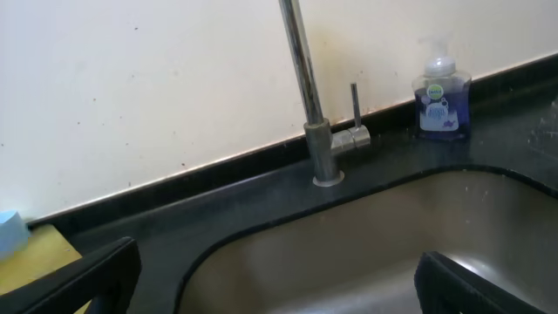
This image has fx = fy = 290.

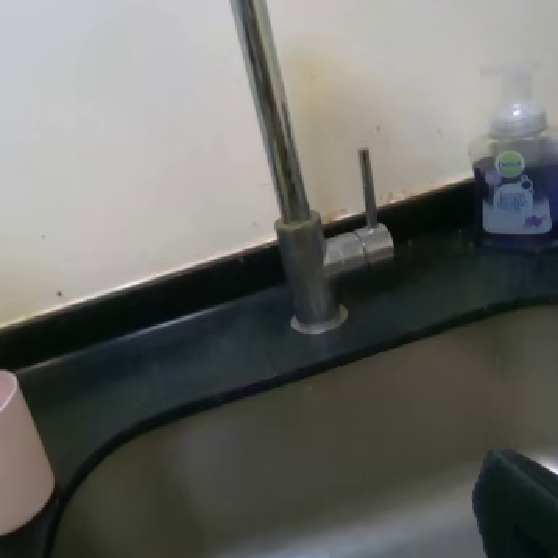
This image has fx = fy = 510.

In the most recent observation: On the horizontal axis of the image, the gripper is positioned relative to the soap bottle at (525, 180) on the left.
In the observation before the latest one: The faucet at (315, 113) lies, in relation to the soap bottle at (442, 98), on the left side of it in the image.
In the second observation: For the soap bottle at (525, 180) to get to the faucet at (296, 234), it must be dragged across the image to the left.
